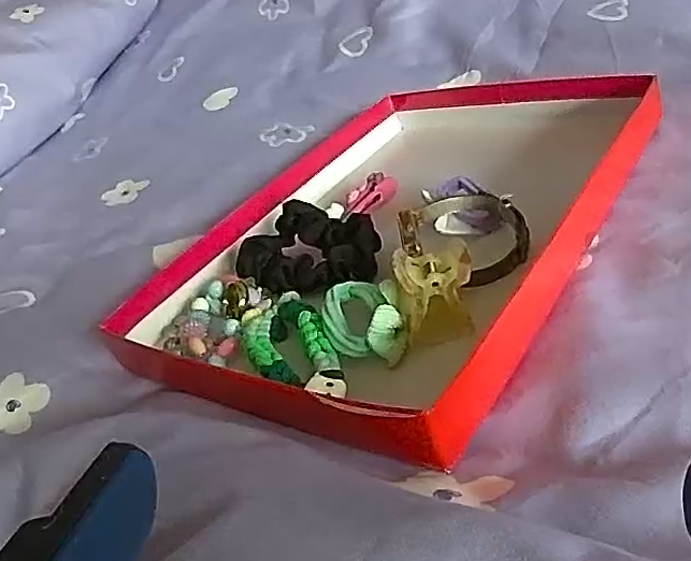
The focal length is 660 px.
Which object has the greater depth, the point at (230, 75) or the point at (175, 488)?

Looks like the point at (230, 75).

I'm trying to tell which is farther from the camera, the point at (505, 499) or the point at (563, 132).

the point at (563, 132)

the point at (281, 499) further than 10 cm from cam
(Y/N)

Y

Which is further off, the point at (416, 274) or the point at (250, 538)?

Farther: the point at (416, 274)

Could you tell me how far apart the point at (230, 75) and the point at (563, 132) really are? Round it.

Approximately 39 cm.

